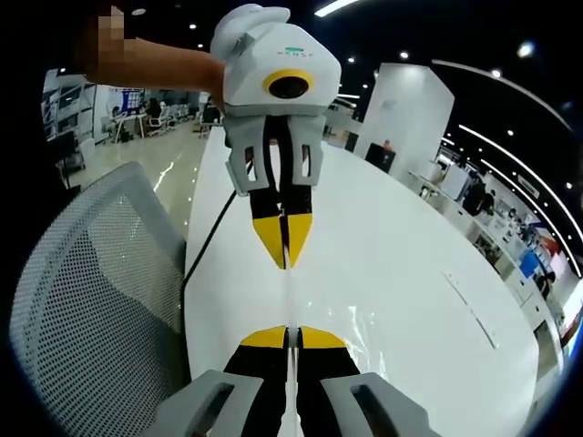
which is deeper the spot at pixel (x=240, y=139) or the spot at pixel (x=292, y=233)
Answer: the spot at pixel (x=292, y=233)
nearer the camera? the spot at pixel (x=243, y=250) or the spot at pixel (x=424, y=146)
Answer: the spot at pixel (x=243, y=250)
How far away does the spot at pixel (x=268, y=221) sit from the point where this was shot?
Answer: 14.4 centimetres
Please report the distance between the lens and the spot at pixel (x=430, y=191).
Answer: 213.7 centimetres
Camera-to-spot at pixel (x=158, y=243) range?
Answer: 24.6 centimetres
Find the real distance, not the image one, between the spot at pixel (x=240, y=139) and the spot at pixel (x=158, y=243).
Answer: 22.7 centimetres
